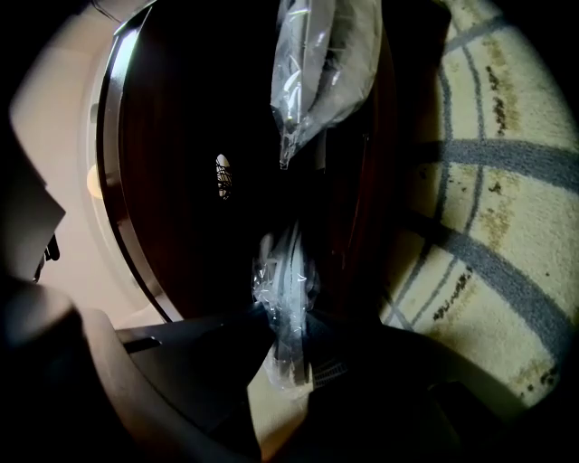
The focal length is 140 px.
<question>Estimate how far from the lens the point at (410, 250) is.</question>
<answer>5.6 inches</answer>
